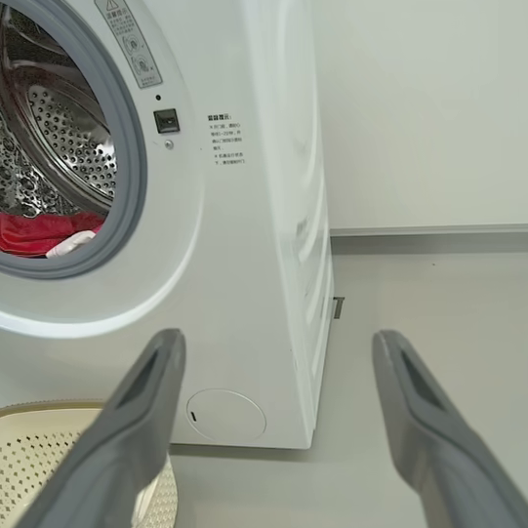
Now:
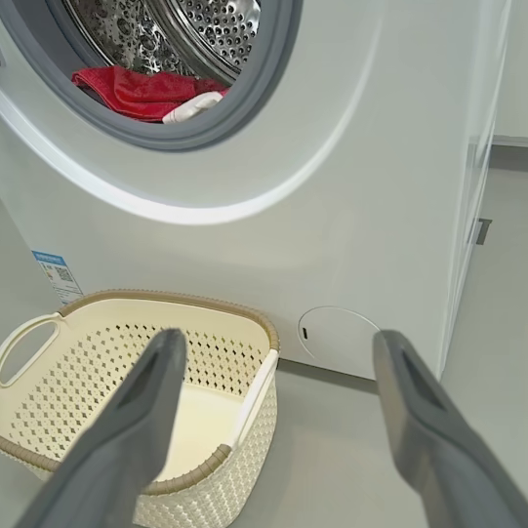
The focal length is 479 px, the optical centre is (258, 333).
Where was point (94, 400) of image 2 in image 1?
[6, 508]
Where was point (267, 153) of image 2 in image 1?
[137, 274]
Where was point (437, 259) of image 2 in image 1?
[284, 340]
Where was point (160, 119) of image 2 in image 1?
[43, 254]
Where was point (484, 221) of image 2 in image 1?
[338, 298]
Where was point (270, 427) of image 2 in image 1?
[172, 506]
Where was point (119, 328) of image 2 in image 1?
[20, 441]
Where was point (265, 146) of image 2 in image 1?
[135, 269]
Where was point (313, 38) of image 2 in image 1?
[158, 190]
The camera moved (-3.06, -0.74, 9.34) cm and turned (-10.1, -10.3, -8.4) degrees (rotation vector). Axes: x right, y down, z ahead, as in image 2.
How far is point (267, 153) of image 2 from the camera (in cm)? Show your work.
Same point in image 1: (137, 274)
Lens distortion: small
With the camera's turn undone = (137, 274) rotated by (10.1, 10.3, 8.4) degrees = (239, 177)
Parallax in x = 239 - 267 = -28 px
Pixels from centre = 239 - 258 = -19 px
Depth = (focal length * move right - pixels from centre * move ahead) / parallax = (479 * (-3.06) - (-19) * 9.34) / (-28) = (-1465.74 - (-177.46)) / (-28) = -1288.28 / (-28) = 46.0 cm
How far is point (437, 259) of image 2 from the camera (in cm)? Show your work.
Same point in image 1: (284, 340)
Lens distortion: small
With the camera's turn undone = (284, 340) rotated by (10.1, 10.3, 8.4) degrees = (378, 264)
Parallax in x = 378 - 437 = -59 px
Pixels from centre = 378 - 258 = 120 px
Depth = (focal length * move right - pixels from centre * move ahead) / parallax = (479 * (-3.06) - 120 * 9.34) / (-59) = (-1465.74 - 1120.8) / (-59) = -2586.54 / (-59) = 43.8 cm
